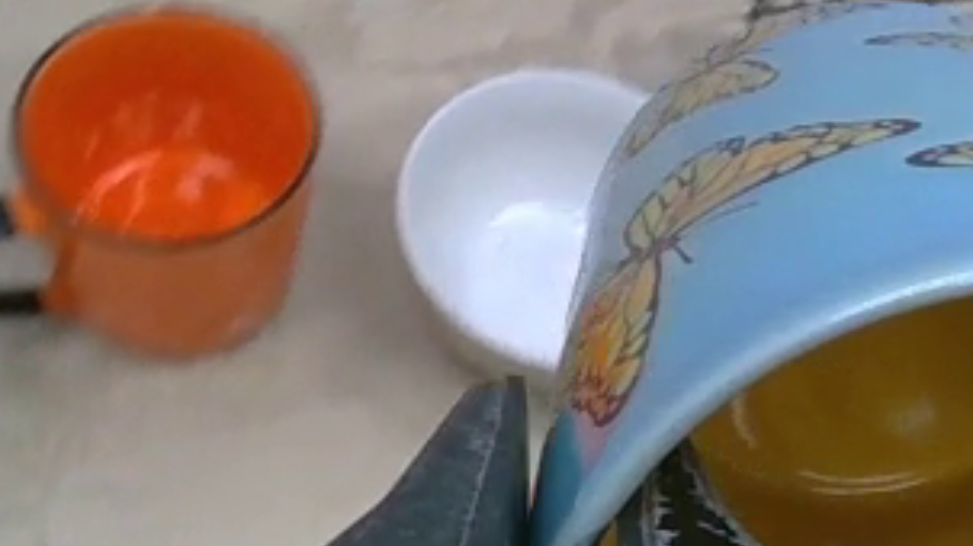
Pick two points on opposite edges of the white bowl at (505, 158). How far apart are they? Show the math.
Actual span ≈ 10.2 cm
Opposite edges: (453, 343), (544, 68)
Apparent span = √((544 − 453)² + (343 − 68)²) = 290 px
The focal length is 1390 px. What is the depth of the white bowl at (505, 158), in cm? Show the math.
Distance = focal length × actual span ÷ apparent span = 1390 × 10.2 ÷ 290 = 48.9 cm
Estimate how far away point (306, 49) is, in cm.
54.6
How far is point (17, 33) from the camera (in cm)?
51.5
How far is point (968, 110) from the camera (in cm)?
13.3
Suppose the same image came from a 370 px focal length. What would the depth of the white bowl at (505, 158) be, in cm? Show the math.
Distance = focal length × actual span ÷ apparent span = 370 × 10.2 ÷ 290 = 13.0 cm
